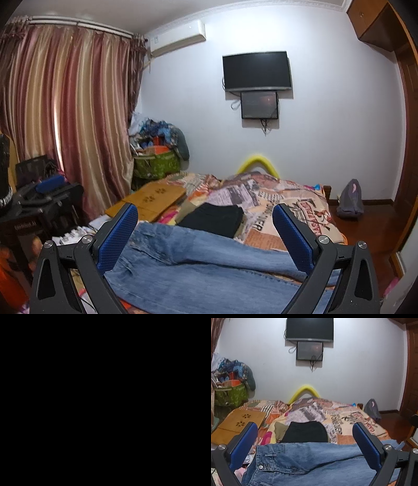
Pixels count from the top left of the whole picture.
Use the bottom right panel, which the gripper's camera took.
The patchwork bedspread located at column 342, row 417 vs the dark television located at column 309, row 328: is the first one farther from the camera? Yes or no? No
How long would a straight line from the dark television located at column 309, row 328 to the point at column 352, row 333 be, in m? My estimate is 0.718 m.
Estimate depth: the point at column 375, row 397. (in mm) Close to 1993 mm.
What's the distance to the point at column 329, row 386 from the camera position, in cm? 183.7 cm from the camera.
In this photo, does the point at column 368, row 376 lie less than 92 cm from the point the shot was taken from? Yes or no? No
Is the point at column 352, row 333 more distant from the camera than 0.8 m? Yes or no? Yes
